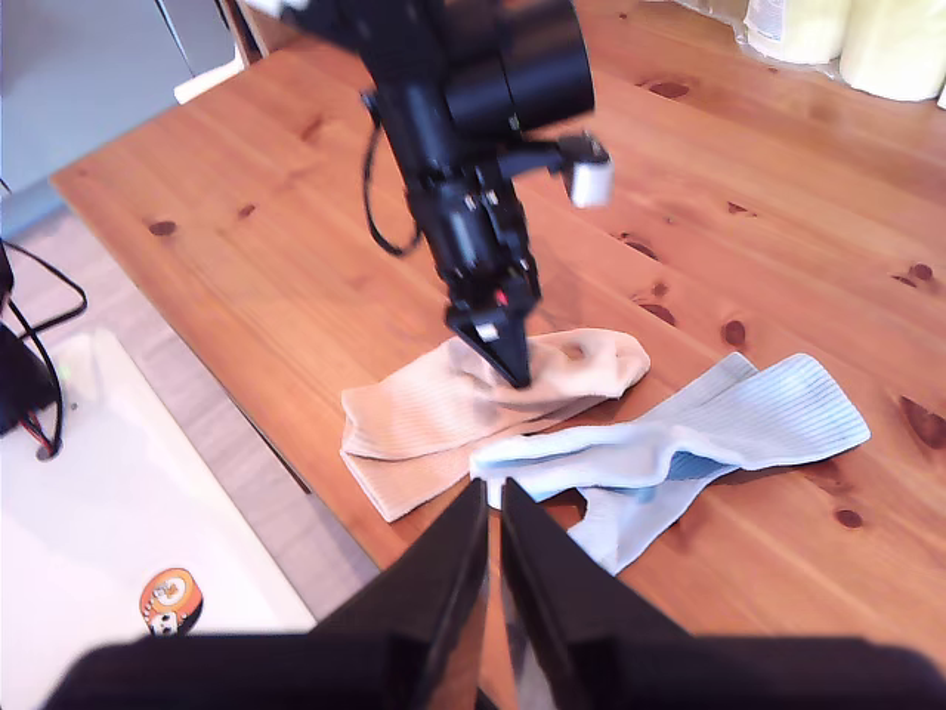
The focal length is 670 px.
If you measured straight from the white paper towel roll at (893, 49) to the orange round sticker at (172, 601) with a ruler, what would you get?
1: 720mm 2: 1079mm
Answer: 1
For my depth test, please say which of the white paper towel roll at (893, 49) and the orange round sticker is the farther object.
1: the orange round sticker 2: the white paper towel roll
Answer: 2
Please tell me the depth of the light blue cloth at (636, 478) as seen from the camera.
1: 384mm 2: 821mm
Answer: 1
